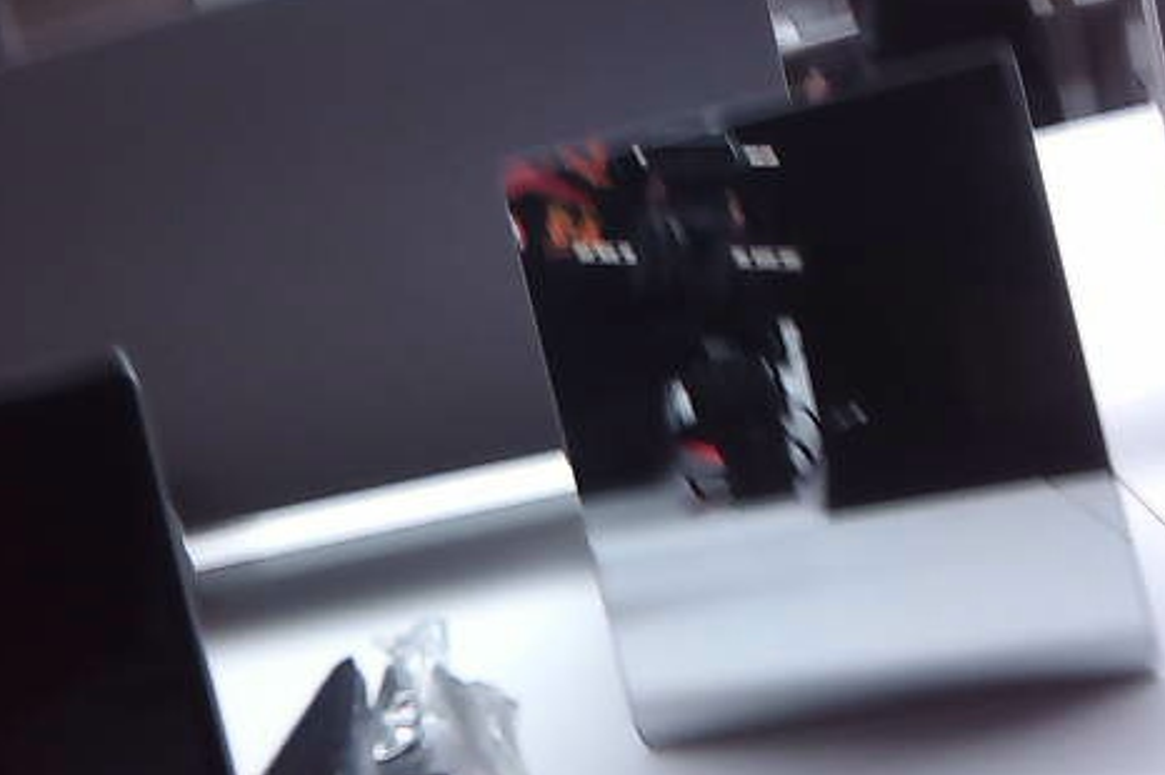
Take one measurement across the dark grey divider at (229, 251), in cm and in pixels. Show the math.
Physical size ≈ 31.3 cm
Endpoints: (165, 29), (302, 499)
Apparent size = √((302 - 165)² + (499 - 29)²) = 490 px
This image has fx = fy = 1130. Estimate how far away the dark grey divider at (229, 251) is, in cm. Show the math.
Depth = focal length · physical size / apparent size = 1130 · 31.3 / 490 = 72.2 cm
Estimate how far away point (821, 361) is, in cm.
43.0
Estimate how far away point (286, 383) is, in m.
0.732
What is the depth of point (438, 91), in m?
0.680
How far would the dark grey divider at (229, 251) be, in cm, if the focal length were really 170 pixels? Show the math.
Depth = focal length · physical size / apparent size = 170 · 31.3 / 490 = 10.9 cm
